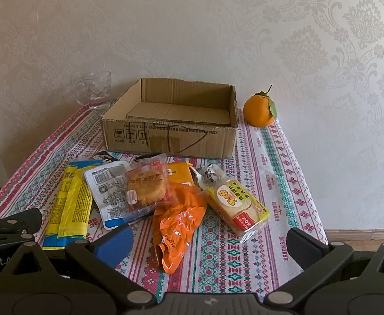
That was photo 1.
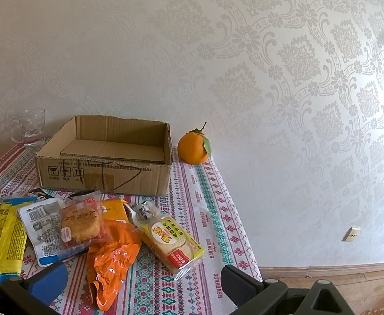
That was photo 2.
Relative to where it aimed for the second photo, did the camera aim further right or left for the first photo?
left
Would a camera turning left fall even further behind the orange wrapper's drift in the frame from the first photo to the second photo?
no
